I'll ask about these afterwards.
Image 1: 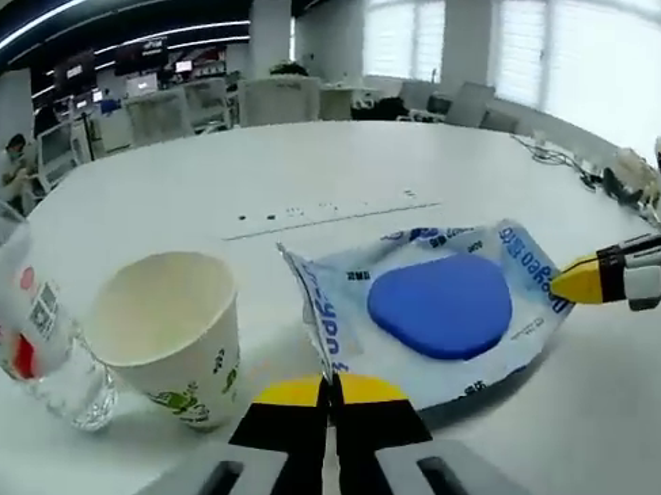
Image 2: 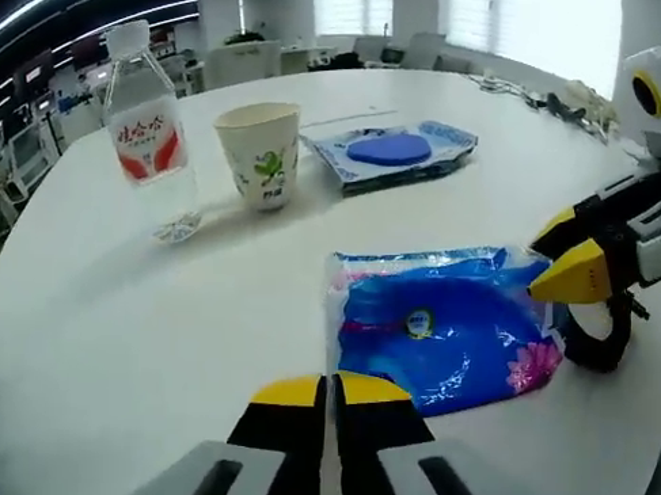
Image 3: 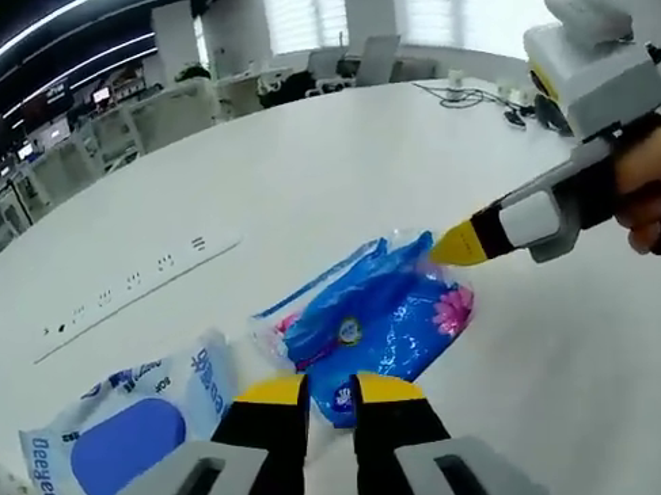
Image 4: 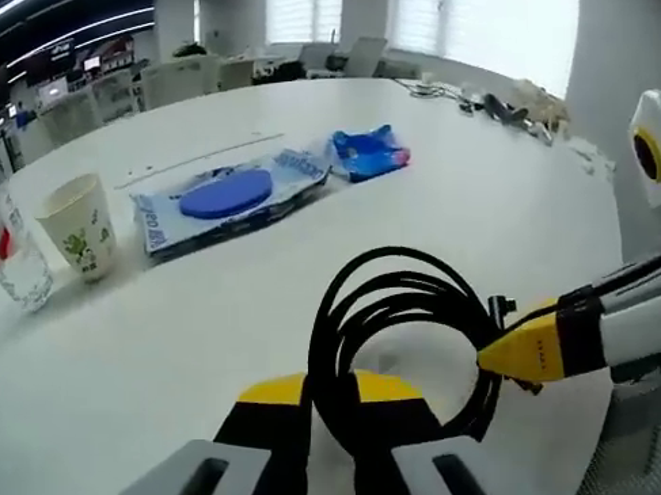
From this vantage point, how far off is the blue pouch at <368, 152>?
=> It's roughly 398 millimetres from the lens.
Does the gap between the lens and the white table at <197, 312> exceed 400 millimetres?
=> Nope.
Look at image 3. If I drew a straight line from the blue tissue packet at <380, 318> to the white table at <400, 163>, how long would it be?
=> That's roughly 280 millimetres.
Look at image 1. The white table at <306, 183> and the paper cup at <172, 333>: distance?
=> Roughly 313 millimetres.
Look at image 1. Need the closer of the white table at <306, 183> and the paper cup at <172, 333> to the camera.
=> The paper cup is nearer the lens.
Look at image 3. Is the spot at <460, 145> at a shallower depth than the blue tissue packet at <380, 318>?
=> Nope.
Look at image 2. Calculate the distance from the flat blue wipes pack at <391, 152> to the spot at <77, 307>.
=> About 343 millimetres.
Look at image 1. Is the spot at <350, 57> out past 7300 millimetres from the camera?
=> Nope.
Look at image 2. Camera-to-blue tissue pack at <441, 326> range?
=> Estimated at 144 millimetres.
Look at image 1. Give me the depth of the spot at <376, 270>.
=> That's 193 millimetres.
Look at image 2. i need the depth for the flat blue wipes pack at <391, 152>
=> Maybe 305 millimetres.
